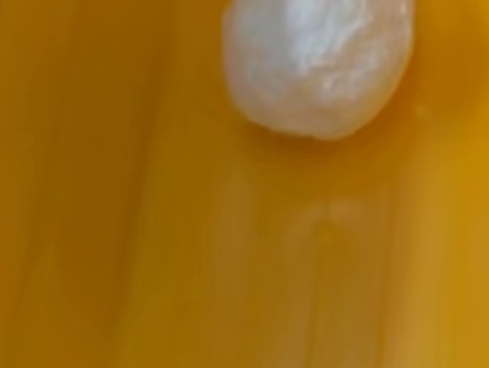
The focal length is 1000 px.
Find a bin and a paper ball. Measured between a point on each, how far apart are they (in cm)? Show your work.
Bin: at (165, 360), depth ~ 27.6 cm
Paper ball: at (316, 30), depth ~ 25.2 cm
Offset in the image plane ~ 9.2 cm
Depth offset = 27.6 - 25.2 = 2.4 cm
Total distance = sqrt(offset in the image plane**2 + depth offset**2) = sqrt(9.2**2 + 2.4**2) = 9.5 cm
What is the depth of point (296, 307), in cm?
27.3
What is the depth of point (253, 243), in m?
0.282
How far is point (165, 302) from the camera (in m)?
0.282
